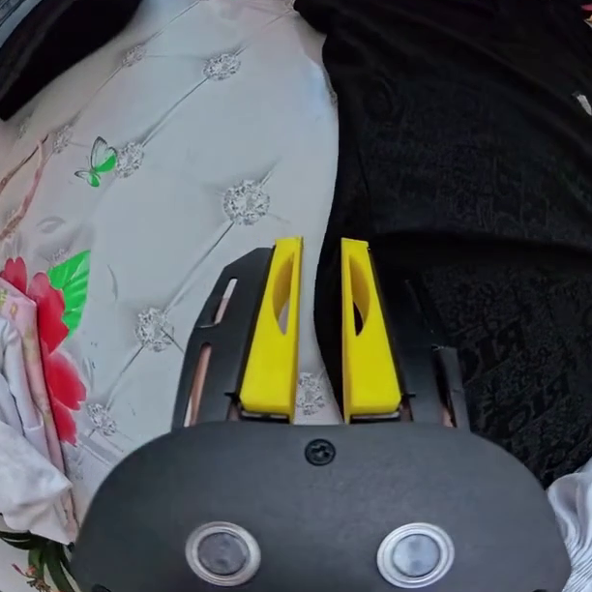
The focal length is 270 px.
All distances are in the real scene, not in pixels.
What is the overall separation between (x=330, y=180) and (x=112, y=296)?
0.662ft

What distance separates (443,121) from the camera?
6.53 inches

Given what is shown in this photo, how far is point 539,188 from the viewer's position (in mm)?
160

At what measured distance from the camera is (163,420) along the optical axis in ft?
0.684

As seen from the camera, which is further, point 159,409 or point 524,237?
point 159,409

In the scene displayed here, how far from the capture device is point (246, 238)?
0.634 feet

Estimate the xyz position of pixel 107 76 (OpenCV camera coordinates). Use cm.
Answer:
(-22.3, -22.4, 19.7)

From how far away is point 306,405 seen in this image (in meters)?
0.199

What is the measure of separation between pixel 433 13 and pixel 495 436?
425mm

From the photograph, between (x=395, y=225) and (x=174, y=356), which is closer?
(x=395, y=225)

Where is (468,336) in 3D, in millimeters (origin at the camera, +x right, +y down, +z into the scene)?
(129, 36, 182)

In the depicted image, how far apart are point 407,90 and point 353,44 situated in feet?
0.196

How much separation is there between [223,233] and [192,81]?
15.2cm

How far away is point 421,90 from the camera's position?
0.539 ft

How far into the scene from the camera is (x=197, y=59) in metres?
0.188

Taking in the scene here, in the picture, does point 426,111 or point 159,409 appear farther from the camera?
point 159,409

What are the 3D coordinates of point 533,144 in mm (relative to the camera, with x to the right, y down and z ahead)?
(215, -127, 157)

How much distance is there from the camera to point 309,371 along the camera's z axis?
0.197 meters

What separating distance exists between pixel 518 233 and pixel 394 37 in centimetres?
20.2

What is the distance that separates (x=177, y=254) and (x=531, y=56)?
42.4 cm

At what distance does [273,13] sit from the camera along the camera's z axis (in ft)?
0.588
